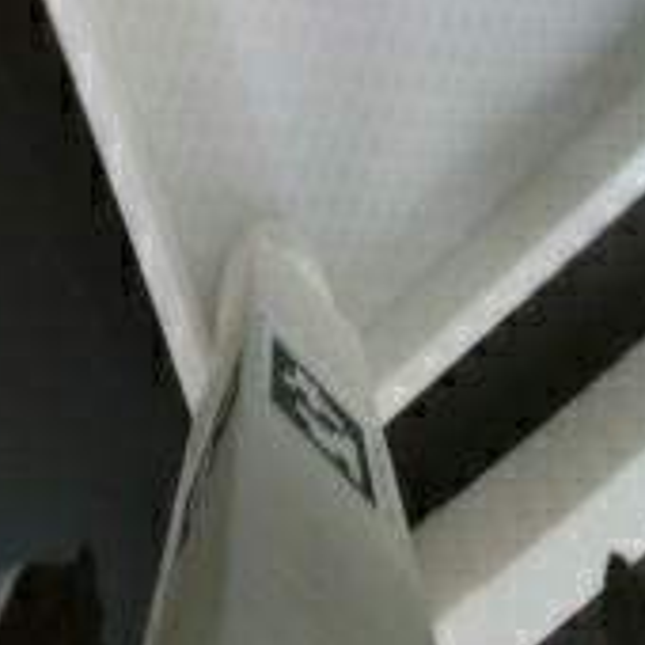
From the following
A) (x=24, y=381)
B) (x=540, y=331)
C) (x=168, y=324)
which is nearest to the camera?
(x=168, y=324)

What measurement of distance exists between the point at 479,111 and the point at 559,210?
0.098 ft

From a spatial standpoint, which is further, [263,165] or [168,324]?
[263,165]

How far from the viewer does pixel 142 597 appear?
7.90 inches

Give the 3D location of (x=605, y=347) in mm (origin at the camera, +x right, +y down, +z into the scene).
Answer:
(100, 5, 216)

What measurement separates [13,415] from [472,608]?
5.72 inches

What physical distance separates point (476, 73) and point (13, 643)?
0.528 feet

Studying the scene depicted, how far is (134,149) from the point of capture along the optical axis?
15.7 centimetres

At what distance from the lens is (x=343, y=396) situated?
0.396ft

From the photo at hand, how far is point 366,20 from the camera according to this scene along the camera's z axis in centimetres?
18.1

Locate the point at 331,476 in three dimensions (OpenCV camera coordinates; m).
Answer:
(0.001, 0.013, 0.093)

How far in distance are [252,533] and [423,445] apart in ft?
0.487

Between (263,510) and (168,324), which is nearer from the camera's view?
(263,510)

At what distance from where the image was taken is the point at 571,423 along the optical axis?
0.205m

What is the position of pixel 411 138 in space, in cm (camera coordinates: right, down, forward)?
(2.8, -3.3, 19.0)

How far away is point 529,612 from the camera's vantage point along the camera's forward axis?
7.54 inches

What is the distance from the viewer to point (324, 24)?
0.588 ft

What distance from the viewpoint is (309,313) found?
142mm

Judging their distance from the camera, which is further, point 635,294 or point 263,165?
point 635,294

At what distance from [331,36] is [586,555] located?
120 mm

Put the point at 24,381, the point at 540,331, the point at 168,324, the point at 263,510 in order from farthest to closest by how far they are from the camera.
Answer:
the point at 540,331
the point at 24,381
the point at 168,324
the point at 263,510

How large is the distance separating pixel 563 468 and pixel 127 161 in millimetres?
143

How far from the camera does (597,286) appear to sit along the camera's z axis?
21.1cm
